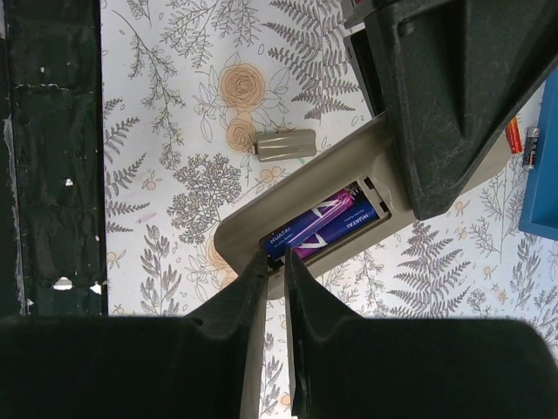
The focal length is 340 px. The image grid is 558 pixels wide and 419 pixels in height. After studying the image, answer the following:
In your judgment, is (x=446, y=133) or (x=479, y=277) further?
(x=479, y=277)

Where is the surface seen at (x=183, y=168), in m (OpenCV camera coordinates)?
(-0.084, -0.039, 0.300)

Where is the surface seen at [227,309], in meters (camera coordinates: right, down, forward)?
(-0.013, 0.024, 0.085)

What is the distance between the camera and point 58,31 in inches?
10.43

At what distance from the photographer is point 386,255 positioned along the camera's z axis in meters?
0.355

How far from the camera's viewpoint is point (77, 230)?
295 mm

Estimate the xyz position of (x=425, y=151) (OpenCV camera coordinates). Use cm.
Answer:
(5.3, -2.3, 12.5)

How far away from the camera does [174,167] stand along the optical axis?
29.8cm

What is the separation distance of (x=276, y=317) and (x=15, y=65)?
1.012ft

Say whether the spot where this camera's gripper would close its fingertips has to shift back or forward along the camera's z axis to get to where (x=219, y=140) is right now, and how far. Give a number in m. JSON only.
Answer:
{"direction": "forward", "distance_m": 0.152}

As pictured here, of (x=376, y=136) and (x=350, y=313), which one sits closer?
(x=350, y=313)

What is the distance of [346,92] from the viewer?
0.314 meters

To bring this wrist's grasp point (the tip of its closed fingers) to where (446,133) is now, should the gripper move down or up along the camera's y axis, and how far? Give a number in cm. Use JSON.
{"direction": "up", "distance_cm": 4.8}

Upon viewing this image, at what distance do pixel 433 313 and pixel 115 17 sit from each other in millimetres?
419

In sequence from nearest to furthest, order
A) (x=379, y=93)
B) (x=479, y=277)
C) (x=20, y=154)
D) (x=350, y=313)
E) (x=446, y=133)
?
(x=350, y=313), (x=446, y=133), (x=379, y=93), (x=20, y=154), (x=479, y=277)

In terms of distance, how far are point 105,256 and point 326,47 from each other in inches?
10.66

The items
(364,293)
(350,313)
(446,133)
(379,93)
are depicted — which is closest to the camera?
(350,313)

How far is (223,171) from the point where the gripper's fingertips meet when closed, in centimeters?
17.4

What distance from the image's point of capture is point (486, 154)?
0.125m

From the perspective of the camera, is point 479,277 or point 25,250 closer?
point 25,250

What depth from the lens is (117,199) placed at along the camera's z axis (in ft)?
0.965

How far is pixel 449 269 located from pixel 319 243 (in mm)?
280

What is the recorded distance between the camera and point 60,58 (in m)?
0.269

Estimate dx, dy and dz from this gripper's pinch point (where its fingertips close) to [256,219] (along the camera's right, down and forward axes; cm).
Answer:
(-0.9, -1.6, 0.3)

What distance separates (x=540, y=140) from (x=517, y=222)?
0.090m

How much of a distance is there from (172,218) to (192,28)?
161 millimetres

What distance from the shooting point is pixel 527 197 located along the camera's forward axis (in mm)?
369
